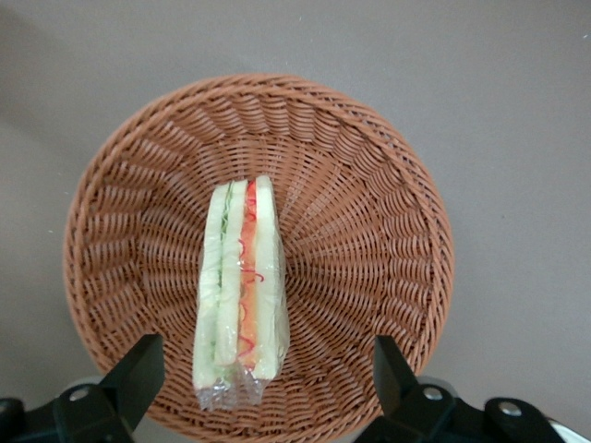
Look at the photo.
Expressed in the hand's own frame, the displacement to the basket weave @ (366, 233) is 71mm right, 23mm up and 145mm forward.
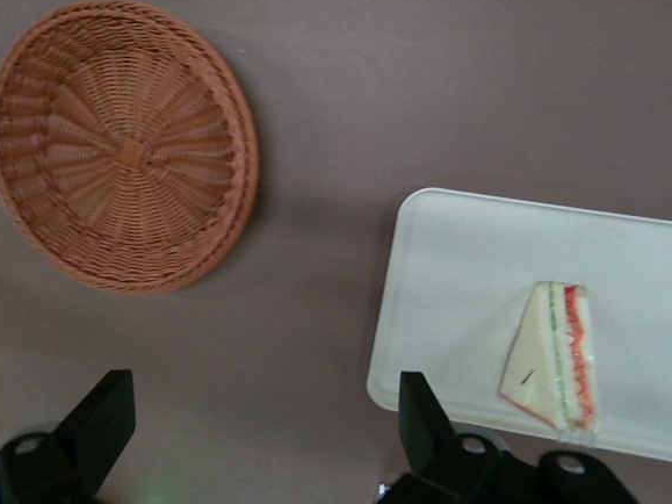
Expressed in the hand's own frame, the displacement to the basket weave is 183mm left, 95mm up and 344mm forward.
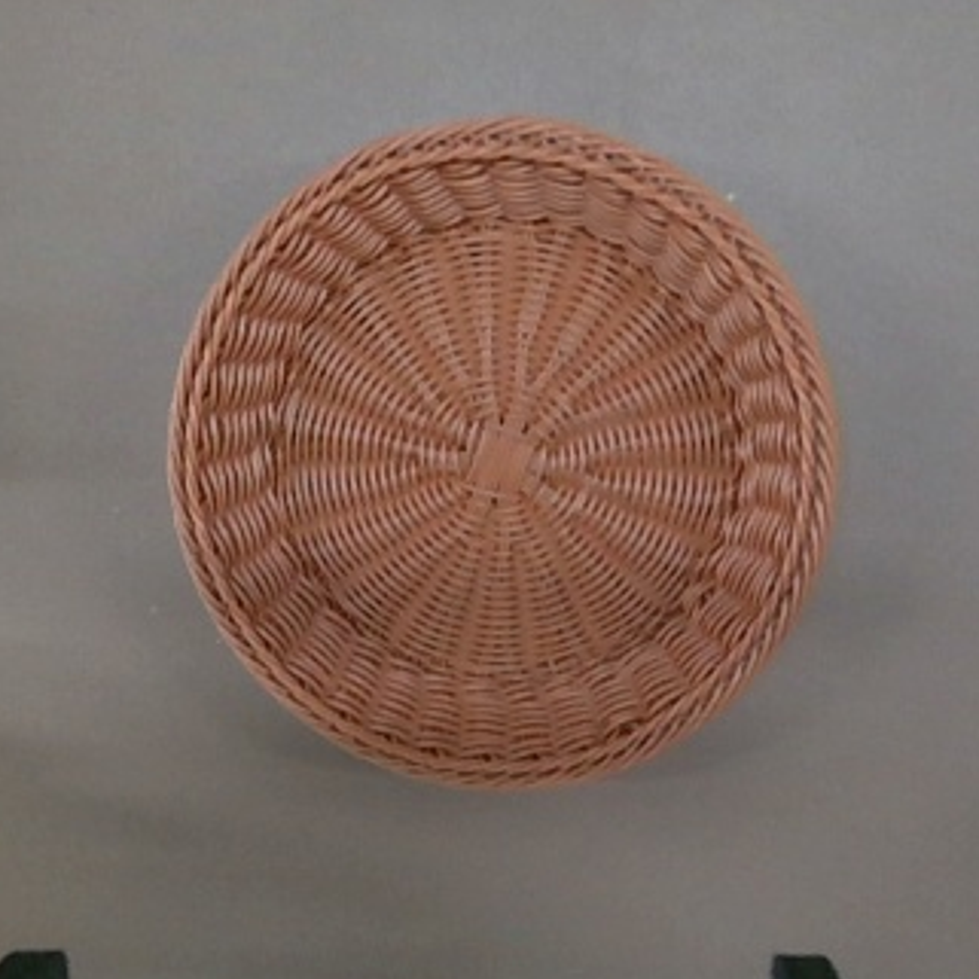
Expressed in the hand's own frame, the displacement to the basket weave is 9mm right, 71mm up and 408mm forward.
